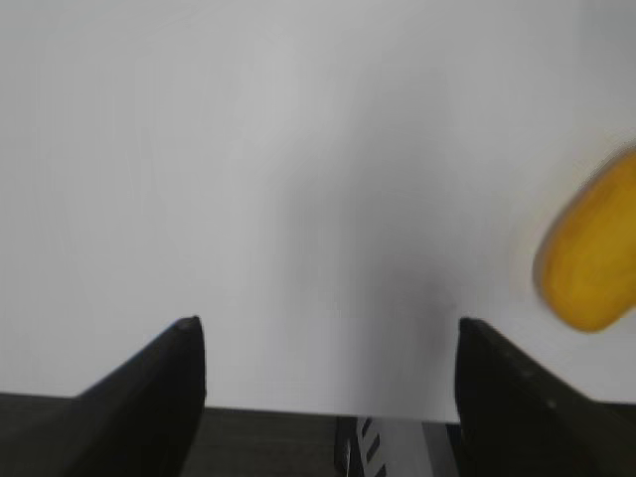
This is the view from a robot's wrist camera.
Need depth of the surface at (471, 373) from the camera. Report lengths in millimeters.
107 millimeters

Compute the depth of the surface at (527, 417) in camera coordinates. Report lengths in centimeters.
8.2 centimeters

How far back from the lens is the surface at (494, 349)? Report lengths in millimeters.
98 millimeters

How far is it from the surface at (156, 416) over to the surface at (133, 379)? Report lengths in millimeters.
9 millimeters

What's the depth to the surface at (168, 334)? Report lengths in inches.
4.2 inches

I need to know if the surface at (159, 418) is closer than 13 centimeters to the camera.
Yes

